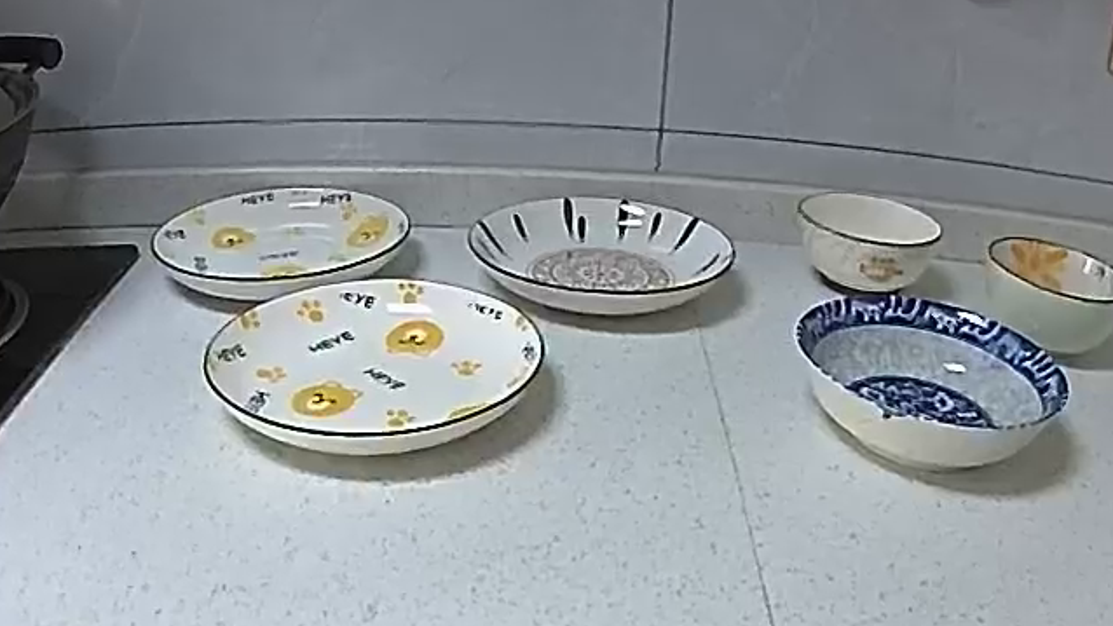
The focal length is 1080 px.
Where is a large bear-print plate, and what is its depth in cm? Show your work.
Position in the image: (370, 363)
Edge pixels: (201, 367), (543, 367)
Size in pixels = 543 - 201 = 342 px
True size ≈ 20.8 cm
Distance from the camera = focal length * true size / size in pixels = 1080 * 20.8 / 342 = 65.7 cm
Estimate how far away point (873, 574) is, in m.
0.514
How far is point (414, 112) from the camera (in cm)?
85.8
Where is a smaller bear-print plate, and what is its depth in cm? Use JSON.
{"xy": [281, 239], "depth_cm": 85.5}
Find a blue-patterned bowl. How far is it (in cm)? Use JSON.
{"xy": [932, 381], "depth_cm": 66.5}
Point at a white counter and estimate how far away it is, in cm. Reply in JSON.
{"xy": [437, 593], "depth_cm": 49.6}
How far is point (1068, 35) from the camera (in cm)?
79.1
